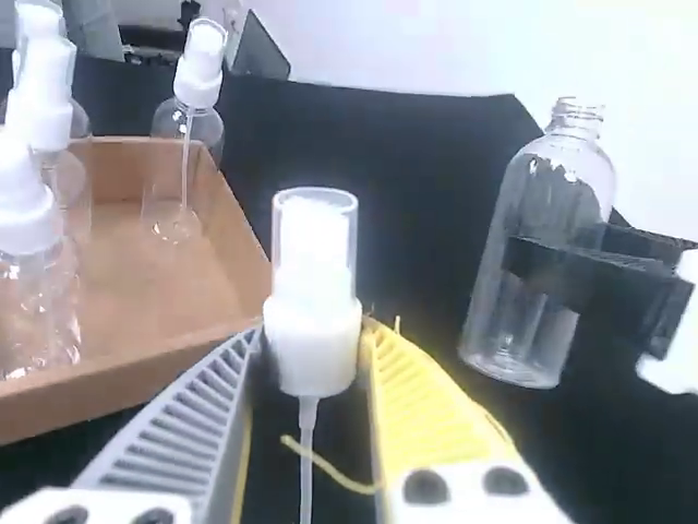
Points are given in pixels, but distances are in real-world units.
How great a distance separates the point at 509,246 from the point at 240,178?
0.869 ft

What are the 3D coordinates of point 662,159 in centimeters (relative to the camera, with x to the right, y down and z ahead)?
(42.0, -12.2, 64.2)

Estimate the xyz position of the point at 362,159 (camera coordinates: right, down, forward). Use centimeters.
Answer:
(2.6, -9.6, 50.5)

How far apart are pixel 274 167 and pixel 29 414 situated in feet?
0.92

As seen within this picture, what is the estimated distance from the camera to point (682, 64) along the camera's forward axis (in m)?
0.61

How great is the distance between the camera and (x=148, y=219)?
0.35 metres

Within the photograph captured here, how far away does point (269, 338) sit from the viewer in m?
0.12

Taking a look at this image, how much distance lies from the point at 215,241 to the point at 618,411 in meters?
0.34

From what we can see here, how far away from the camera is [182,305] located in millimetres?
319

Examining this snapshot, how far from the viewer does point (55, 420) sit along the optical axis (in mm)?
234

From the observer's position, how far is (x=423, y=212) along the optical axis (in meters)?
0.48

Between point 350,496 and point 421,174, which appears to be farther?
point 421,174

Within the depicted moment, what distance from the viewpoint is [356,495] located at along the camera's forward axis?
278 mm

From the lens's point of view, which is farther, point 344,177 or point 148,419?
point 344,177

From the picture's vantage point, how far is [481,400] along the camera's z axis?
35.3cm

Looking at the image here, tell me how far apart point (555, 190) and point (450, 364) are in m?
0.20

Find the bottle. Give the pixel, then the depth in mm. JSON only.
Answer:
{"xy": [540, 218], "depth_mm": 207}

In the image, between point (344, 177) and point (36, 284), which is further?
point (344, 177)
